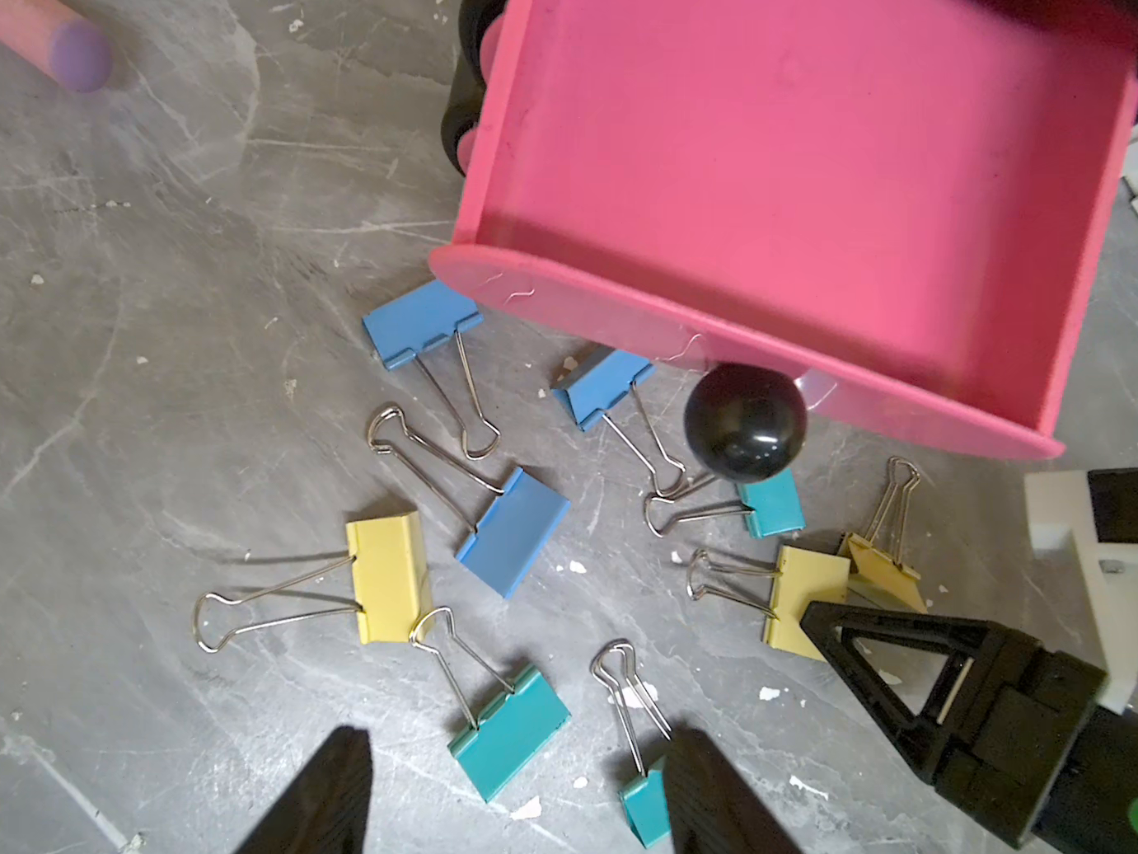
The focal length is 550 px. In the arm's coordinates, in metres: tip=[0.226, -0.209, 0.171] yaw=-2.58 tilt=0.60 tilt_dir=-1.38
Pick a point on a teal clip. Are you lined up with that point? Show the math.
Teal clip: at (502, 738)
Going straight down, the gripper lands at: (426, 604)
Error right in the image: about 0.034 m
Error up in the image: about -0.057 m
Image right, in the arm's axes = (cos(yaw), sin(yaw)) = (cos(-2.58), sin(-2.58)) = (-0.846, -0.533)
Image up, in the arm's axes = (-sin(yaw), cos(yaw)) = (0.533, -0.846)
Move = error right * image right + error up * image up = 0.034 * (-0.846, -0.533) + (-0.057) * (0.533, -0.846) = (-0.059, 0.030) m
New position = tip + move = (0.226, -0.209) + (-0.059, 0.030) = (0.167, -0.179) m
Length of the move = sqrt((-0.059)^2 + 0.030^2) = 0.066 m
Lined up (within 0.02 m)? 0.066 >= 0.02, so no
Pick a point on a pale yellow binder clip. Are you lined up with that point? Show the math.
Pale yellow binder clip: at (386, 559)
Going straight down, the gripper lands at: (426, 604)
Error right in the image: about -0.017 m
Error up in the image: about 0.018 m
Image right, in the arm's axes = (cos(yaw), sin(yaw)) = (cos(-2.58), sin(-2.58)) = (-0.846, -0.533)
Image up, in the arm's axes = (-sin(yaw), cos(yaw)) = (0.533, -0.846)
Move = error right * image right + error up * image up = -0.017 * (-0.846, -0.533) + 0.018 * (0.533, -0.846) = (0.024, -0.006) m
New position = tip + move = (0.226, -0.209) + (0.024, -0.006) = (0.250, -0.215) m
Length of the move = sqrt(0.024^2 + (-0.006)^2) = 0.025 m
Lined up (within 0.02 m)? 0.025 >= 0.02, so no
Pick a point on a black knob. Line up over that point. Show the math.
Black knob: at (744, 405)
Going straight down, the gripper lands at: (426, 604)
Error right in the image: about 0.065 m
Error up in the image: about 0.063 m
Image right, in the arm's axes = (cos(yaw), sin(yaw)) = (cos(-2.58), sin(-2.58)) = (-0.846, -0.533)
Image up, in the arm's axes = (-sin(yaw), cos(yaw)) = (0.533, -0.846)
Move = error right * image right + error up * image up = 0.065 * (-0.846, -0.533) + 0.063 * (0.533, -0.846) = (-0.021, -0.088) m
New position = tip + move = (0.226, -0.209) + (-0.021, -0.088) = (0.205, -0.297) m
Length of the move = sqrt((-0.021)^2 + (-0.088)^2) = 0.090 m
Lined up to begin with (within 0.02 m)? 0.090 >= 0.02, so no
